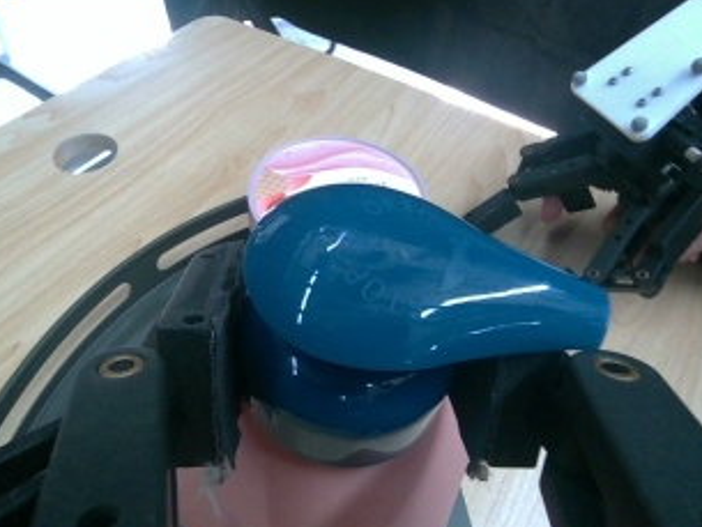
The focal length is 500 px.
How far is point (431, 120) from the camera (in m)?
0.437
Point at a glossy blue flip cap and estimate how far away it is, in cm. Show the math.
Position in the image: (387, 288)
Endpoints: (248, 253), (607, 325)
Size in the image = √((607 − 248)² + (325 − 253)²) = 366 px
Physical size ≈ 5.6 cm
Depth = focal length × physical size ÷ size in the image = 500 × 5.6 ÷ 366 = 7.7 cm
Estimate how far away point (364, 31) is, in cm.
134.6
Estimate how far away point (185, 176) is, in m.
0.382
